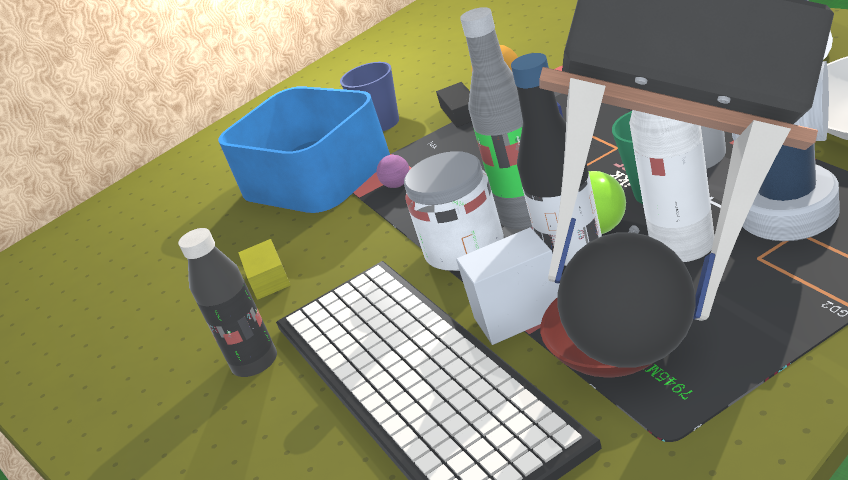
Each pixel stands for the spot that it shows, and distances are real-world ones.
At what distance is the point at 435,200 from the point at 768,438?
0.378 metres

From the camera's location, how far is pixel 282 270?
3.382ft

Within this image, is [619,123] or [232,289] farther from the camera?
[619,123]

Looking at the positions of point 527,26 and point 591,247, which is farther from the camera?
point 527,26

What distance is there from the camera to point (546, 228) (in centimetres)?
85.1

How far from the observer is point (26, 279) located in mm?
1220

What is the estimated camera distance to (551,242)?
85.9 centimetres

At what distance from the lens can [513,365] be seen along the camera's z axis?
84.1 cm

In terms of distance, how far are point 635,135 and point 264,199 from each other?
53.1 centimetres

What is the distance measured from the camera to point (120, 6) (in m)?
1.331

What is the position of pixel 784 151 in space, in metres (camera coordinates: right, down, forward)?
(0.317, -0.078, 0.839)

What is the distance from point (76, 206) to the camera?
53.55 inches

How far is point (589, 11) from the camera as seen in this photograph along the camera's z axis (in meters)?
0.391

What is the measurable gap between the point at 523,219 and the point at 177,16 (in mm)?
679

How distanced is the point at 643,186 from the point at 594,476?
11.07 inches

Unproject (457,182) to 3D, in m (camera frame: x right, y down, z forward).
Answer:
(0.033, -0.056, 0.926)

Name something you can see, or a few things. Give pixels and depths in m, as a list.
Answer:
- ball (626,299): 0.373 m

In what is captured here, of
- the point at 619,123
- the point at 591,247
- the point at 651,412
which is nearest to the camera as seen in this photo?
the point at 591,247
